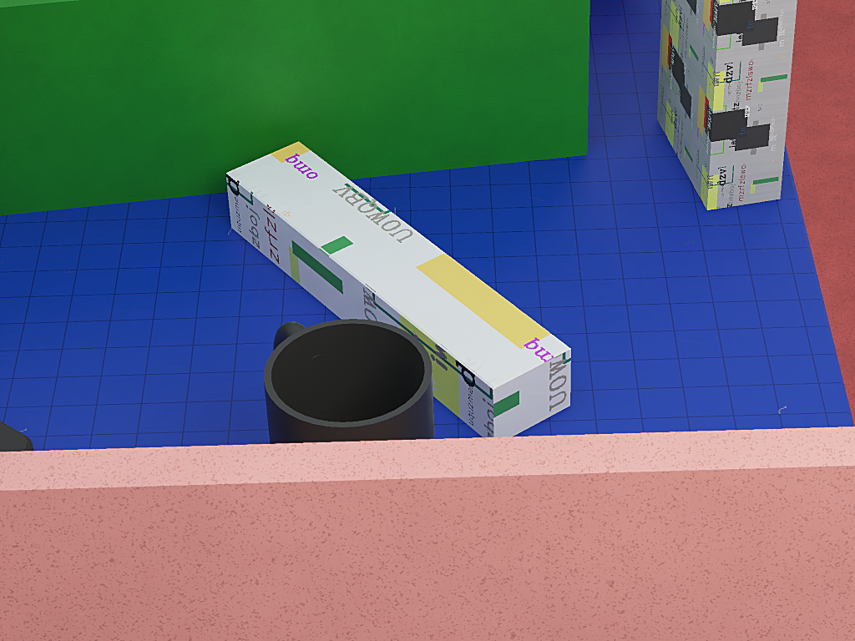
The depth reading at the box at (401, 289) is 101.3 cm.
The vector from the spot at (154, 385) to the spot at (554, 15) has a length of 27.4 cm.
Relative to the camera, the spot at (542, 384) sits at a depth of 97.7 cm.
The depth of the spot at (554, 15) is 110.0 cm.
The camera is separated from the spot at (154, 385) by 101.9 cm.
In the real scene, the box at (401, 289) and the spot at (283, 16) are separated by 16.0 cm, point to point.
